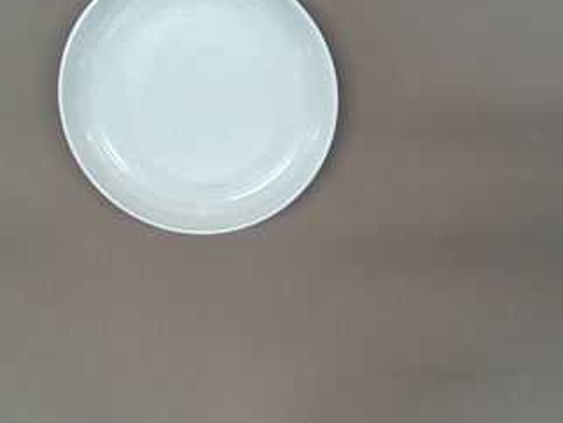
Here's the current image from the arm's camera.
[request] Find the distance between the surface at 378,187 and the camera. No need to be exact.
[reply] I'd estimate 0.53 m.
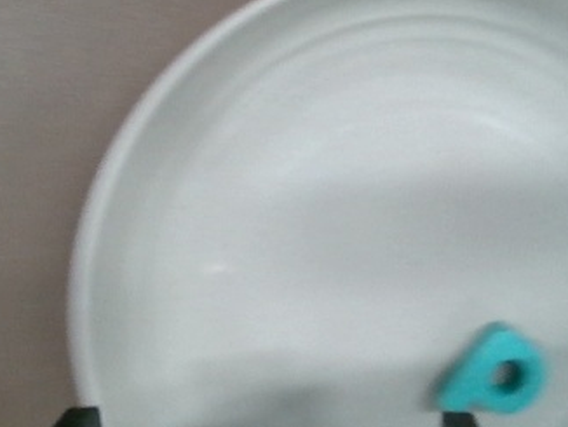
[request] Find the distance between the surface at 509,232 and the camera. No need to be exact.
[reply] I'd estimate 0.20 m.
